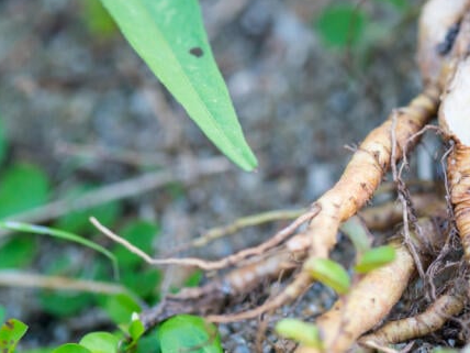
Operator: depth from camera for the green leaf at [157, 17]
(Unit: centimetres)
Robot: 27.1 cm
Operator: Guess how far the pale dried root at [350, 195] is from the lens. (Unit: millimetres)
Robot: 246 mm
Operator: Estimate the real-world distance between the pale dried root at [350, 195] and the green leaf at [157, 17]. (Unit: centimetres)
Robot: 6.2 cm
